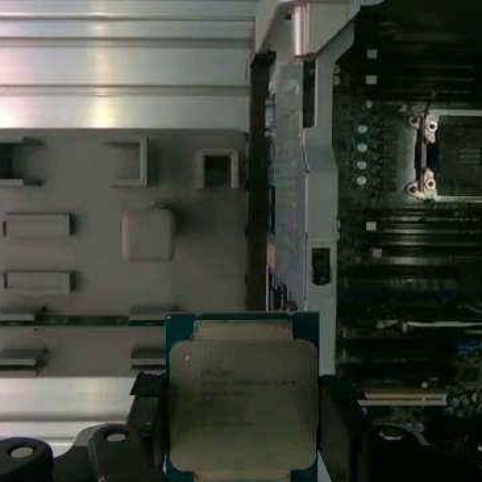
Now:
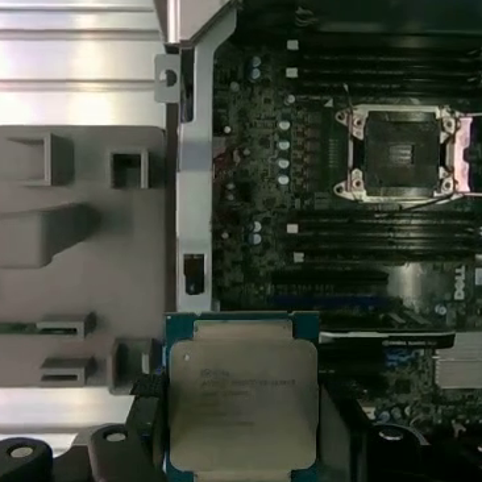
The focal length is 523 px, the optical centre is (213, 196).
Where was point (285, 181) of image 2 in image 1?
[362, 181]
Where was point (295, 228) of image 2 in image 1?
[374, 226]
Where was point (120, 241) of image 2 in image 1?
[203, 238]
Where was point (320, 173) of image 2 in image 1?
[393, 174]
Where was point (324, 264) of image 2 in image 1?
[397, 259]
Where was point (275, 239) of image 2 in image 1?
[352, 236]
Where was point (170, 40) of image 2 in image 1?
[296, 52]
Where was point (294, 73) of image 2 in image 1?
[373, 80]
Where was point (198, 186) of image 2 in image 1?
[324, 186]
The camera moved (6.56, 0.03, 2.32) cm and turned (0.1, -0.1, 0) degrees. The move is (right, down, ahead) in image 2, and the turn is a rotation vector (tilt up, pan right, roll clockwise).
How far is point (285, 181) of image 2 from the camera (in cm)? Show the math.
Same point in image 1: (362, 181)
Lens distortion: small
Without the rotation = (362, 181) rotated by (-0.1, 0.1, 0) degrees = (363, 182)
Shift in x = 363 − 285 = 78 px
Pixels from centre = 363 − 213 = 150 px
Depth = (focal length × move right − pixels from centre × move ahead) / shift = (523 × 6.56 − 150 × 2.32) / 78 = (3430.88 − 348) / 78 = 3082.88 / 78 = 39.5 cm
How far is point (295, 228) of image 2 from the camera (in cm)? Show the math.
Same point in image 1: (374, 226)
Lens distortion: small
Without the rotation = (374, 226) rotated by (-0.1, 0.1, 0) degrees = (375, 227)
Shift in x = 375 − 295 = 80 px
Pixels from centre = 375 − 213 = 162 px
Depth = (focal length × move right − pixels from centre × move ahead) / shift = (523 × 6.56 − 162 × 2.32) / 80 = (3430.88 − 375.84) / 80 = 3055.04 / 80 = 38.2 cm
